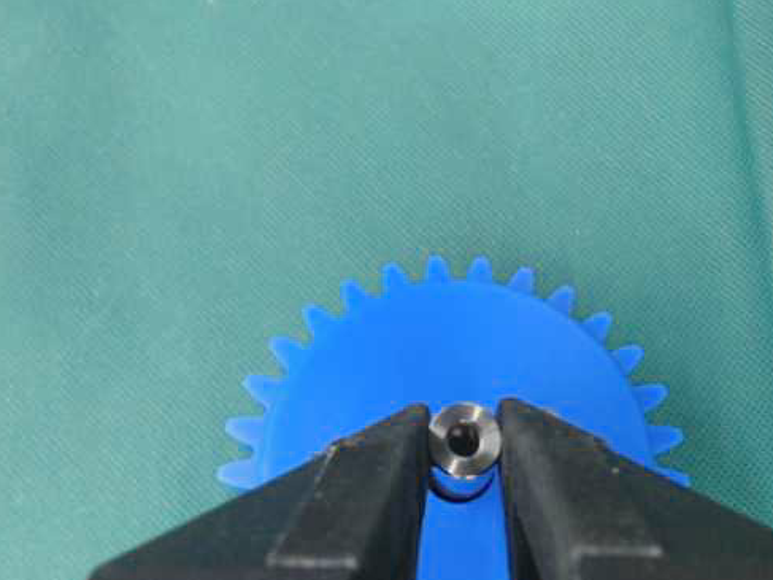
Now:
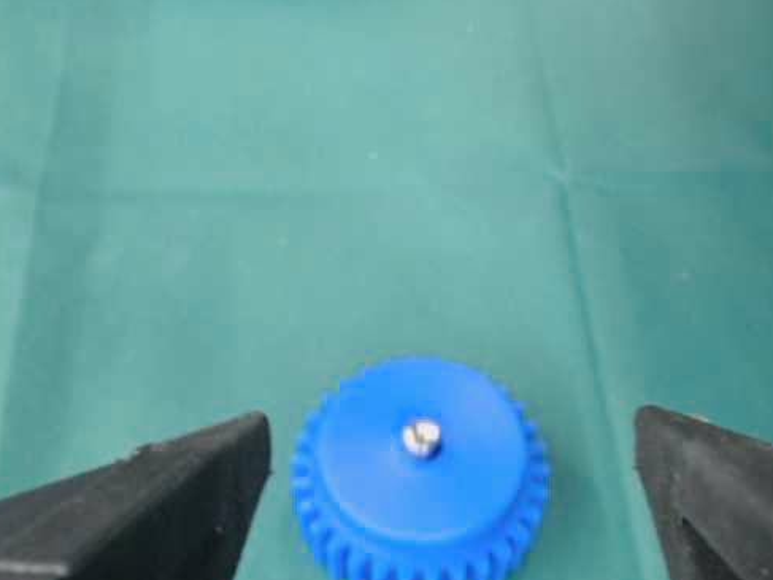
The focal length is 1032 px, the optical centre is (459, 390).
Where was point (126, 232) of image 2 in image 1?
out of view
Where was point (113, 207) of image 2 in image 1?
out of view
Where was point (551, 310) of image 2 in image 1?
[684, 119]
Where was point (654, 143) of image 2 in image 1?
out of view
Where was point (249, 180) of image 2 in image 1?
out of view
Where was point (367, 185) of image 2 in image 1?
out of view
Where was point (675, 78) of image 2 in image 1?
out of view
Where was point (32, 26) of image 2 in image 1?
out of view
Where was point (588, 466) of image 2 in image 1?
[743, 437]
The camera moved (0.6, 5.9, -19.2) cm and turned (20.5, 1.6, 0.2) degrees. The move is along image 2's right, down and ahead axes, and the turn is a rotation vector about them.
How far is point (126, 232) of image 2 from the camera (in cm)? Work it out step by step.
In image 1: out of view, so can't triangulate
Depth ≈ 44.7 cm
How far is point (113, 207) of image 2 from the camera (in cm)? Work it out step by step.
In image 1: out of view, so can't triangulate
Depth ≈ 45.5 cm
